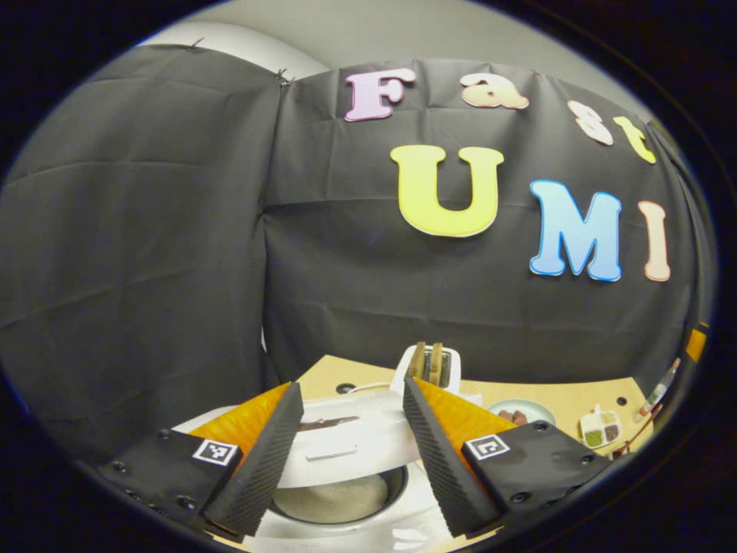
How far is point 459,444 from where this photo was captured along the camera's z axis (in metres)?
0.073

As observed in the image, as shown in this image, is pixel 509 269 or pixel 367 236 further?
pixel 367 236

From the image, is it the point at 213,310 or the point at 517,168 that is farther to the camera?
the point at 213,310

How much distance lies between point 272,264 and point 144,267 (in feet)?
1.675

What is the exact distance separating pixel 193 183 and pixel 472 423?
895 millimetres

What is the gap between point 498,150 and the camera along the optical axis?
2.058 ft

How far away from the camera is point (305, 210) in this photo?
0.858 metres

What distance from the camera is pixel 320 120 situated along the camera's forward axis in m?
0.812

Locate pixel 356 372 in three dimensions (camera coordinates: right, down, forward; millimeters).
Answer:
(-33, 347, 730)

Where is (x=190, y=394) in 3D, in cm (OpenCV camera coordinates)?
(-61.9, 47.8, 59.9)

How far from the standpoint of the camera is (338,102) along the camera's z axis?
77.8cm

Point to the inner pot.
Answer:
(333, 495)

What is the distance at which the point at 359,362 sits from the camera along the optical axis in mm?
860

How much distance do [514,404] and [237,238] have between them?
3.597 feet

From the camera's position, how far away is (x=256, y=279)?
889mm

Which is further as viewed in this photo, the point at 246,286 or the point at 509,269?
the point at 246,286

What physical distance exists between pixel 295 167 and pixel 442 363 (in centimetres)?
92.2

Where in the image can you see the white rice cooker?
(391, 522)

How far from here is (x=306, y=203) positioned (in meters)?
0.857
